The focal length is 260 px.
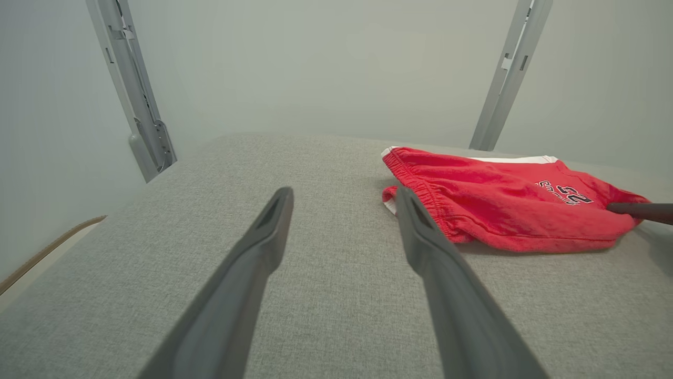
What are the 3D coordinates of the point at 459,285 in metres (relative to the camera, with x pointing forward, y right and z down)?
(0.065, 0.032, 0.027)

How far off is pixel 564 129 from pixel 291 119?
2.527ft

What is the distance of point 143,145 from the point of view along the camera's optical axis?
0.731 m

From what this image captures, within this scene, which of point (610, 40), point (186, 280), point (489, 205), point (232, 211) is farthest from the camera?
point (610, 40)

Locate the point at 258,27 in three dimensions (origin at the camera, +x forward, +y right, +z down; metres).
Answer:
(0.639, -0.199, -0.386)

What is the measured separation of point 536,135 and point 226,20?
887 mm

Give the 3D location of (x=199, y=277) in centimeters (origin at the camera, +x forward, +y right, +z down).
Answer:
(21.3, -11.6, 8.2)

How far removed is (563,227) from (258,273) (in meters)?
0.267

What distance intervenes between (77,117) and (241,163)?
467 mm

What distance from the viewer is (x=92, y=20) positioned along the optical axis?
538mm

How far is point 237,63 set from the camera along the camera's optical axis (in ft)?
2.282

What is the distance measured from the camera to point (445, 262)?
71mm

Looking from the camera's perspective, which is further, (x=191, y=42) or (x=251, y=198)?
(x=191, y=42)

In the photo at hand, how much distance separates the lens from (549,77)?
62.3cm

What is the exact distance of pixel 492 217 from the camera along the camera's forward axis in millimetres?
231

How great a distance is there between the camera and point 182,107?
0.782 m

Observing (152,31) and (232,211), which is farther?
(152,31)

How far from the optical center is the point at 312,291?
0.668 ft

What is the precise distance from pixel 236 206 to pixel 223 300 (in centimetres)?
24.0

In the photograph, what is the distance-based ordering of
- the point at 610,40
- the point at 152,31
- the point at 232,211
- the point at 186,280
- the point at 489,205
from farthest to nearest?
the point at 152,31
the point at 610,40
the point at 232,211
the point at 489,205
the point at 186,280

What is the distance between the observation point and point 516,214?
22.4 centimetres

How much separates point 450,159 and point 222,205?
0.261 meters

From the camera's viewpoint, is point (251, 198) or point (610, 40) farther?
point (610, 40)
